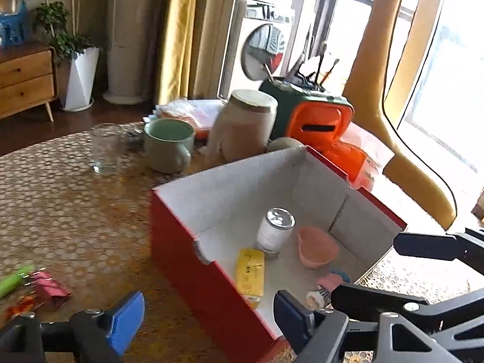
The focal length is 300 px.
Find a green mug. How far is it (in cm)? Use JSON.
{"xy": [169, 144], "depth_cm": 45.8}
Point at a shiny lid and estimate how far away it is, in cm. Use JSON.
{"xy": [280, 216], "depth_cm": 37.3}
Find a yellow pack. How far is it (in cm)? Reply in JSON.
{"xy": [249, 274], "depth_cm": 34.6}
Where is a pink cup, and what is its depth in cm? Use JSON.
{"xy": [317, 246], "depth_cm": 40.7}
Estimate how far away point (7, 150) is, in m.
1.276
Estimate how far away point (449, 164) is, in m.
1.939
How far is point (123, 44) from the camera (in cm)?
147.8
